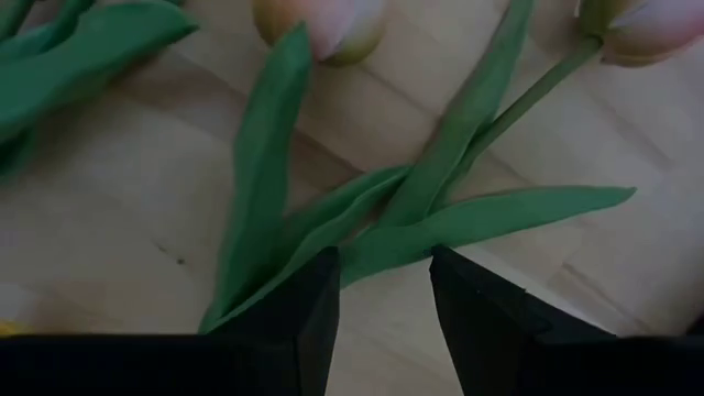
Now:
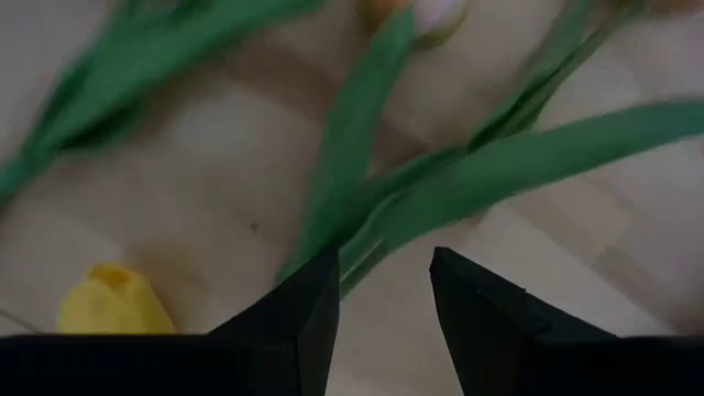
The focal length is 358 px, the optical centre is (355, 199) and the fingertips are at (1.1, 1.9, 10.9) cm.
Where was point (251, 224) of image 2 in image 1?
[176, 259]
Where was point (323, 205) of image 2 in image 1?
[238, 242]
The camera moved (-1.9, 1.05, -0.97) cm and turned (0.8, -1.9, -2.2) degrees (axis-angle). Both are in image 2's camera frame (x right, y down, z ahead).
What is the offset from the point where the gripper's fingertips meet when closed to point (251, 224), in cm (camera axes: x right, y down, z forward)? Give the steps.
Match in image 1: (176, 259)
Lens distortion: small
Corrected for the turn = (176, 259) rotated by (-0.8, 1.9, 2.2) degrees = (188, 257)
Shift in x = 188 - 251 = -63 px
Pixels from centre = 188 - 355 = -167 px
Depth = (focal length * move right - pixels from centre * move ahead) / shift = (358 * (-1.9) - (-167) * (-0.97)) / (-63) = (-680.2 - 161.99) / (-63) = -842.19 / (-63) = 13.4 cm
Right of the camera = (x - centre x) * depth / focal length = (251 - 355) * 13.4 / 358 = -3.9 cm
Down from the camera = (y - centre y) * depth / focal length = (224 - 199) * 13.4 / 358 = 0.9 cm
From the fingertips = (right, down, depth) - fingertips = (-3.9, 0.9, 13.4) - (1.1, 1.9, 10.9) = (-5.0, -1.0, 2.5) cm
Would the fingertips close on that exact spot? no
